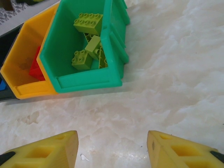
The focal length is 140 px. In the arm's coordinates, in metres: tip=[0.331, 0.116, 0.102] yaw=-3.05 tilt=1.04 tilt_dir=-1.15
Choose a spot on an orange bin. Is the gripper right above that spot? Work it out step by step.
Orange bin: pixel (21, 70)
Going straight down, the gripper lands at: (149, 147)
Error right in the image ≈ -0.242 m
Error up in the image ≈ 0.159 m
Image right, in the arm's axes = (cos(yaw), sin(yaw)) = (cos(-3.05), sin(-3.05)) = (-0.996, -0.091)
Image up, in the arm's axes = (-sin(yaw), cos(yaw)) = (0.091, -0.996)
Move = error right × image right + error up × image up = -0.242 × (-0.996, -0.091) + 0.159 × (0.091, -0.996) = (0.256, -0.136) m
Target = tip + move = (0.331, 0.116) + (0.256, -0.136) = (0.587, -0.020) m
Length of the move = √(0.256² + (-0.136)²) = 0.290 m
Lined up (within 0.02 m)? 0.290 ≥ 0.02, so no
